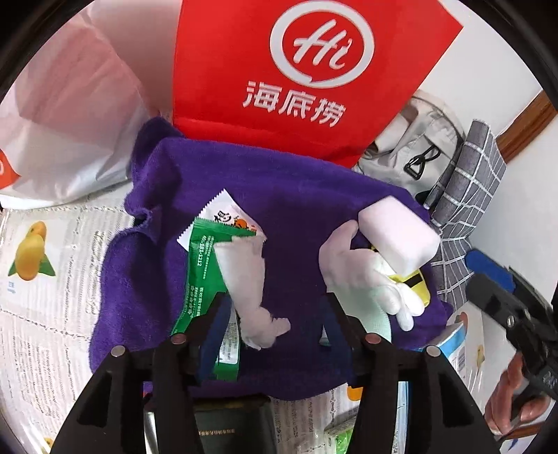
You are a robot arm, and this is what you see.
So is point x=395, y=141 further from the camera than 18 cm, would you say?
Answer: Yes
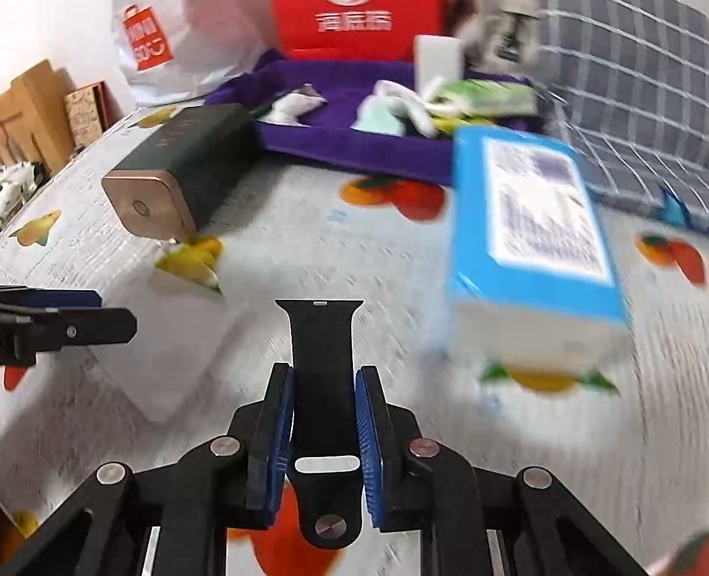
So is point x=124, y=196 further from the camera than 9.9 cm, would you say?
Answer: Yes
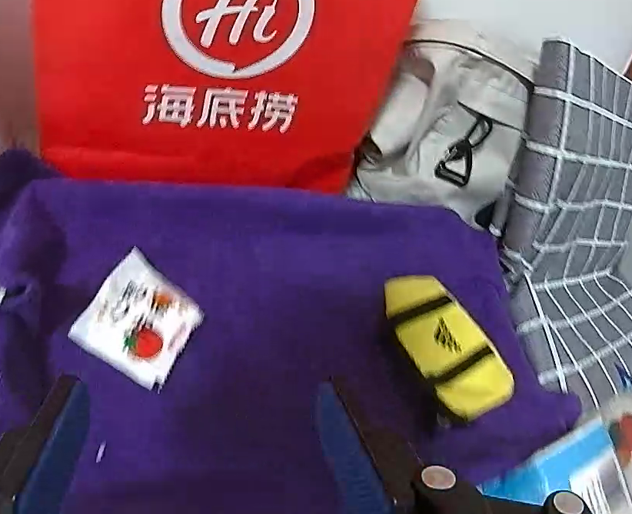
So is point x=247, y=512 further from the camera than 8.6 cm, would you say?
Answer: Yes
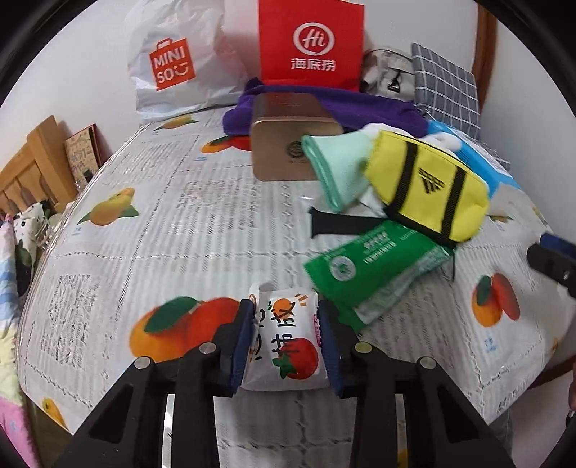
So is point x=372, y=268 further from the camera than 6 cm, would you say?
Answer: Yes
